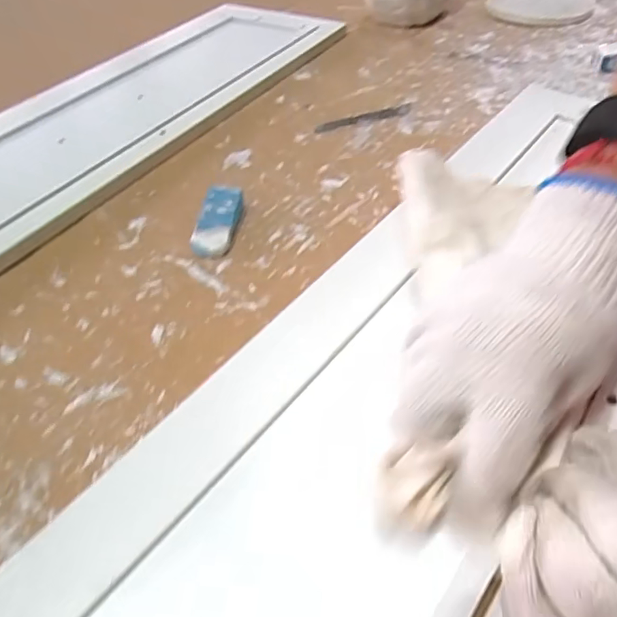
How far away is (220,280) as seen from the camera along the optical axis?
13.36 inches

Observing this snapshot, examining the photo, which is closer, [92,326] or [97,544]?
[97,544]

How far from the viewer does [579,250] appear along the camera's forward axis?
21.3 centimetres

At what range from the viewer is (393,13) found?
62.5 centimetres

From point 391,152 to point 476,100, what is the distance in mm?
123

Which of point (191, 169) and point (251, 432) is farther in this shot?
point (191, 169)

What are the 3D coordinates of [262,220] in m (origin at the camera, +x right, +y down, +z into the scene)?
(-0.033, -0.063, 0.381)

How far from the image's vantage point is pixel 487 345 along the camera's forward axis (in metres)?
0.20

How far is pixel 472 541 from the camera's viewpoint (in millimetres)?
209

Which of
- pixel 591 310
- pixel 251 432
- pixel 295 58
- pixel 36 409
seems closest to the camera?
pixel 591 310

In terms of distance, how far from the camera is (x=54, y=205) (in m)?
0.39

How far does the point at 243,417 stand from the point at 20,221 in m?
0.25

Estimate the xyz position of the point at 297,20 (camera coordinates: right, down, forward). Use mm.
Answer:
(-13, -341, 629)

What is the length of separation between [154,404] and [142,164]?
0.23 meters

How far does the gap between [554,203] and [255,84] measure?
374 mm

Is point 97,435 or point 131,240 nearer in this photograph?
point 97,435

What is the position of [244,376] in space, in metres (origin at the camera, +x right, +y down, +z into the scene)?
(-0.032, 0.034, 0.266)

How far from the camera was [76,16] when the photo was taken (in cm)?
104.7

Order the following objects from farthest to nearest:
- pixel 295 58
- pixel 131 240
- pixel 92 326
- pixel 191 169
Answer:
pixel 295 58 > pixel 191 169 > pixel 131 240 > pixel 92 326

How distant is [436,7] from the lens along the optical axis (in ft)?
2.10

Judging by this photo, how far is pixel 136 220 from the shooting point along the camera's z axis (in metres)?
0.39

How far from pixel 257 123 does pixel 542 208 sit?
1.017 ft
